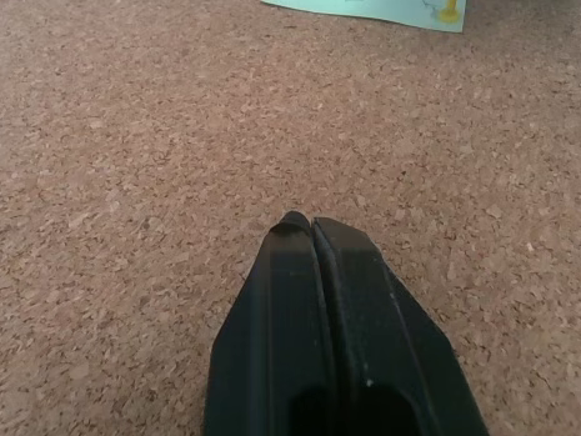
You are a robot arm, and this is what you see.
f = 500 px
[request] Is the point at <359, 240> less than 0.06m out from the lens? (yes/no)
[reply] No
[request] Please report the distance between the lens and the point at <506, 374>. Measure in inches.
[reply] 3.6in
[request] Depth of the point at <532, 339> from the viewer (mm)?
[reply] 97mm
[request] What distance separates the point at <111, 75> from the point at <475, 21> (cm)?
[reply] 12.9cm
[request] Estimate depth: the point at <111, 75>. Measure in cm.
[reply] 15.4cm
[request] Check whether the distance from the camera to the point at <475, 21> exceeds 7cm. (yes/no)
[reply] Yes
